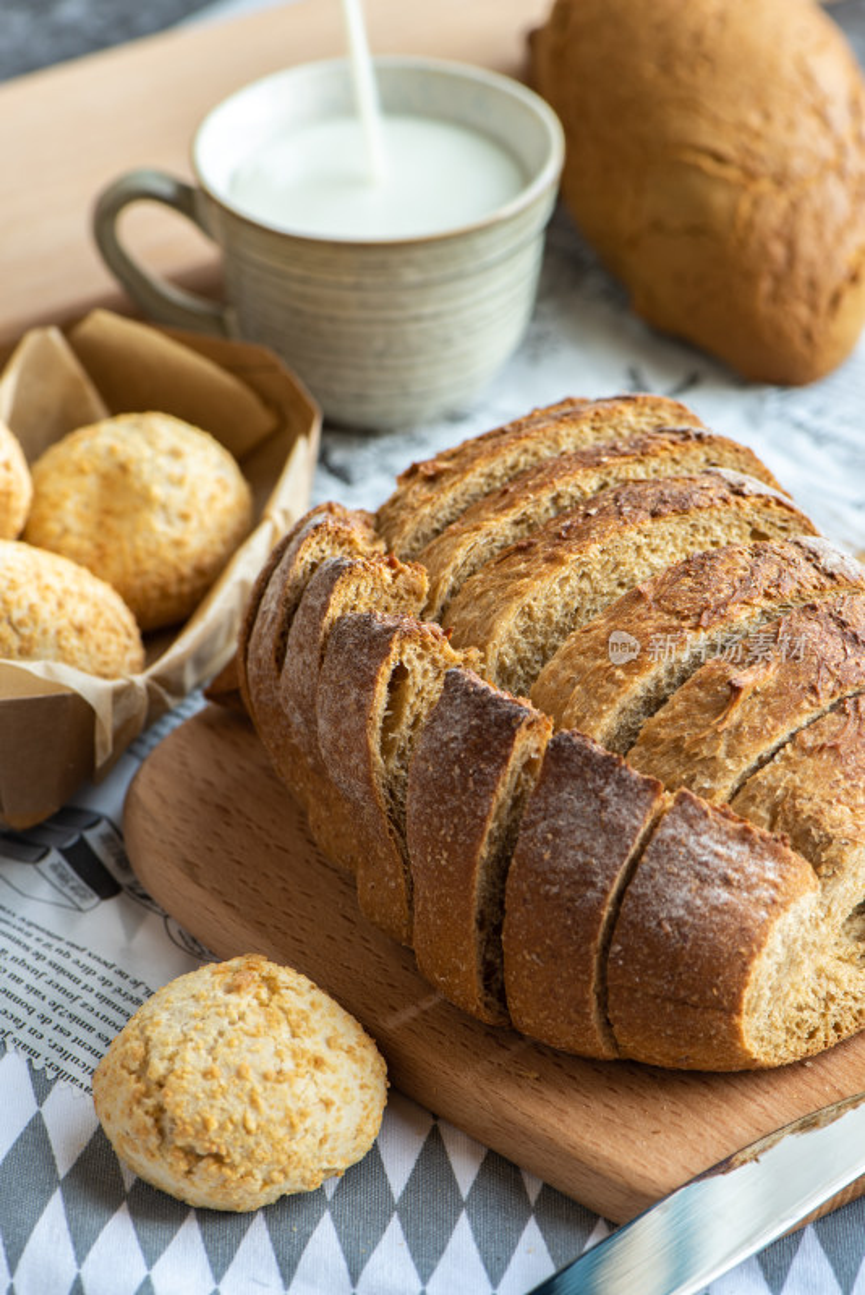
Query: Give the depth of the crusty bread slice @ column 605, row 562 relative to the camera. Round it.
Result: 45 centimeters
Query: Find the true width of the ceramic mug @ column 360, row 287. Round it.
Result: 13 centimeters
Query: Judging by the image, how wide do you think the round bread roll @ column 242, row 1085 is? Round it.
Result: 6 centimeters
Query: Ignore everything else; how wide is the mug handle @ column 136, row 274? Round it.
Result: 3 centimeters
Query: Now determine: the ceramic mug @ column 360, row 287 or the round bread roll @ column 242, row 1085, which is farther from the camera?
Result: The ceramic mug
